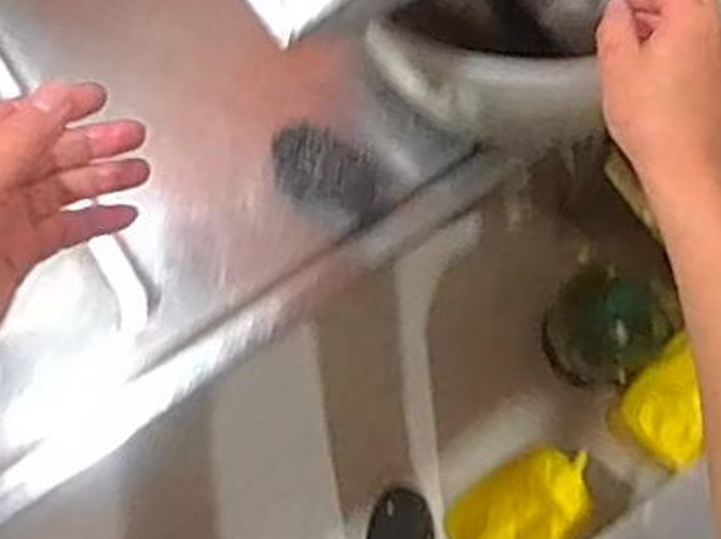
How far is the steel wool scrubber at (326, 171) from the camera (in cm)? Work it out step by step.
Opposite edges: (270, 153), (382, 186)
True size: about 9.3 cm
Apparent size = sqrt((382 - 270)^2 + (186 - 153)^2) = 117 px
Focal length: about 980 px
Depth = focal length * true size / apparent size = 980 * 9.3 / 117 = 77.9 cm
